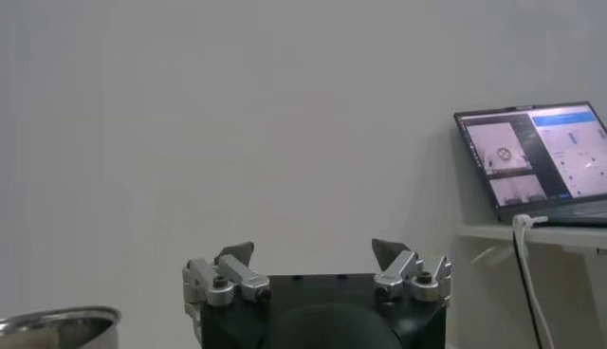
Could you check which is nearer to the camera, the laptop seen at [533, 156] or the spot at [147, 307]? The spot at [147, 307].
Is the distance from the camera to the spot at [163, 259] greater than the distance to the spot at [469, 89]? No.
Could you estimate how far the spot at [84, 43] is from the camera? 59.2 cm.
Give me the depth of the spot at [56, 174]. 56.2 cm.
